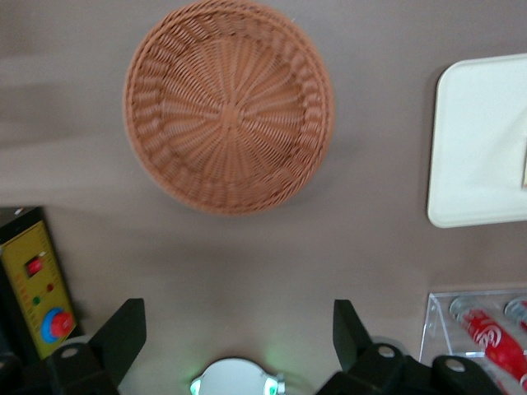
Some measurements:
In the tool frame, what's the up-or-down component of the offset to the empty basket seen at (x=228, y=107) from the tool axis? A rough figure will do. Up 14 cm
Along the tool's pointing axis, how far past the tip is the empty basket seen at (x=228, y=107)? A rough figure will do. 34 cm
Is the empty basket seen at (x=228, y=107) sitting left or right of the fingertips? Left
